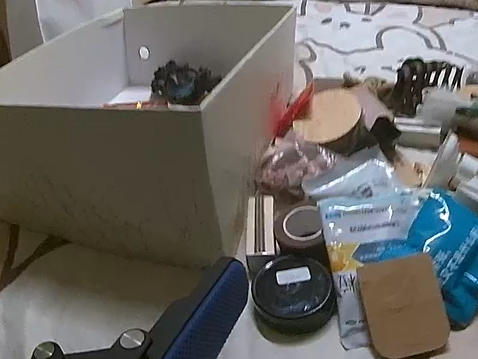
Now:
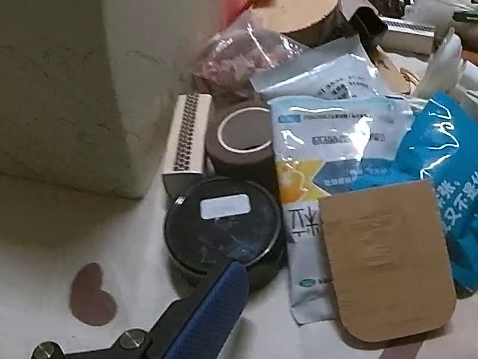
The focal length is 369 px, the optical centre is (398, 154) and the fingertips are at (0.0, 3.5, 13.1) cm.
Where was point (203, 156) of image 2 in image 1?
[274, 241]
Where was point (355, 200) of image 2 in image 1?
[380, 267]
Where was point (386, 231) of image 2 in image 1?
[400, 286]
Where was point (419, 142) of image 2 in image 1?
[423, 227]
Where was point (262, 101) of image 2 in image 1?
[311, 201]
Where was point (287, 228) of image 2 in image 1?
[336, 287]
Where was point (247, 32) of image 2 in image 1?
[294, 147]
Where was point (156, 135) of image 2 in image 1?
[236, 227]
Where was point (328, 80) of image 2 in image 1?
[358, 183]
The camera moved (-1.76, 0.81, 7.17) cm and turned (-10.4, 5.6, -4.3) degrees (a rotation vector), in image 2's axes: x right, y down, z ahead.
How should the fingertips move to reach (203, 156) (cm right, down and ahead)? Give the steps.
In image 1: (274, 241)
Lens distortion: too large to triangulate
Depth by eye: about 14.5 cm
Right of the camera: about -8.5 cm
Down from the camera: about 0.1 cm
From the fingertips = (right, down, depth) - fingertips = (-8.5, 0.1, 14.5) - (0.0, 3.5, 13.1) = (-8.5, -3.4, 1.4) cm
Between the fingers? no
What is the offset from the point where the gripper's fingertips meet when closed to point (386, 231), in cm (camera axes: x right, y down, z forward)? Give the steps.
In image 1: (400, 286)
Lens distortion: small
Corrected for the turn = (400, 286) rotated by (10.4, -5.6, 4.3) degrees = (357, 213)
Disparity in x = 357 - 386 = -29 px
Pixels from centre = 357 - 398 = -41 px
Depth = (focal length * move right - pixels from centre * move ahead) / disparity = (369 * (-1.76) - (-41) * 7.17) / (-29) = (-649.44 - (-293.97)) / (-29) = -355.47 / (-29) = 12.3 cm
Right of the camera = (x - centre x) * depth / focal length = (386 - 398) * 12.3 / 369 = -0.4 cm
Down from the camera = (y - centre y) * depth / focal length = (231 - 154) * 12.3 / 369 = 2.6 cm
From the fingertips = (right, down, depth) - fingertips = (-0.4, 2.6, 12.3) - (0.0, 3.5, 13.1) = (-0.4, -0.9, -0.8) cm
Between the fingers? maybe
